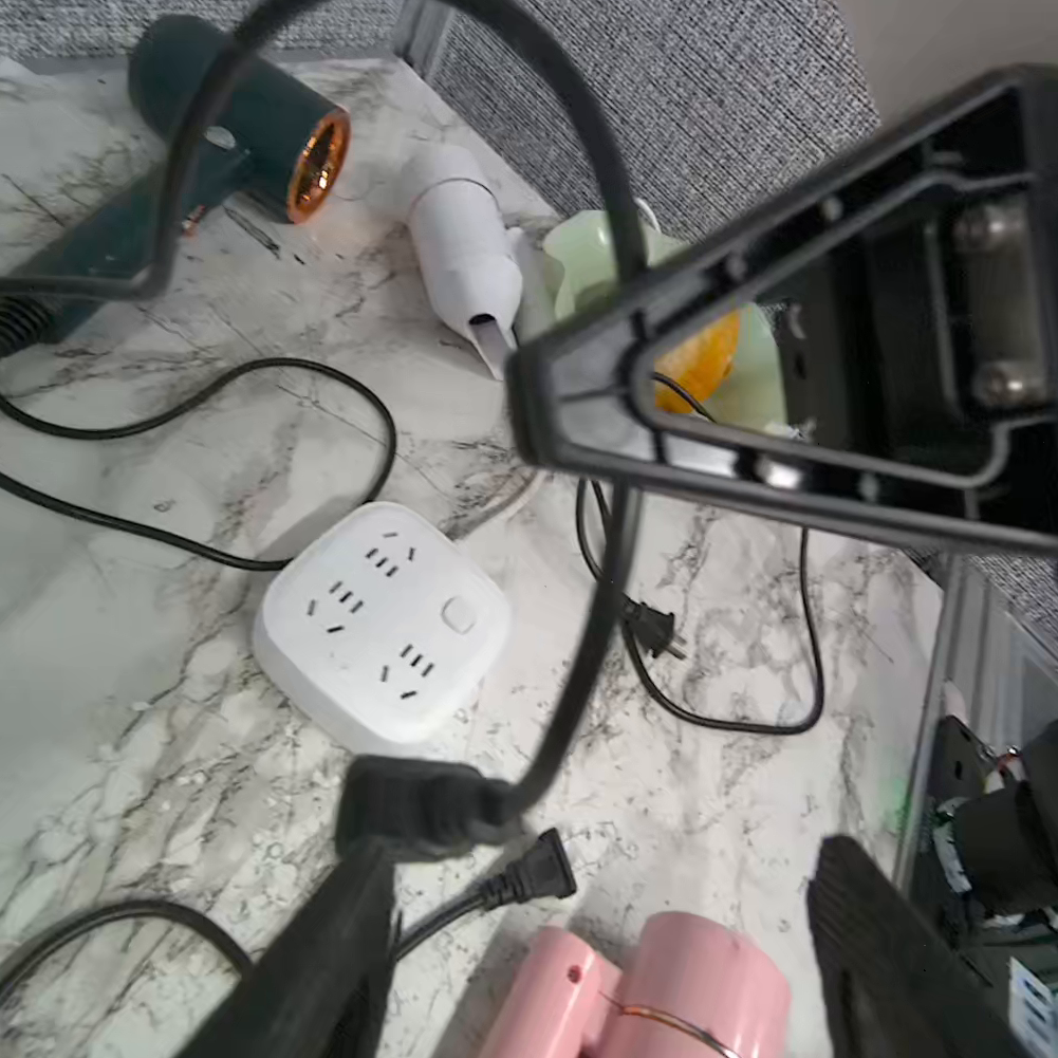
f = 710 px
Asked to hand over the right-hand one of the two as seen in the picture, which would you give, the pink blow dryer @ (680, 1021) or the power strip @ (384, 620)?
the pink blow dryer
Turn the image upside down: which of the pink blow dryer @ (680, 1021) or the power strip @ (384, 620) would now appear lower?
the power strip
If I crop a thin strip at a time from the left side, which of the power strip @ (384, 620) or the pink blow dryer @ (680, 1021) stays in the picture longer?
the pink blow dryer
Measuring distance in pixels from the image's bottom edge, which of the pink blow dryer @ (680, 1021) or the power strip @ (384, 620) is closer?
the pink blow dryer
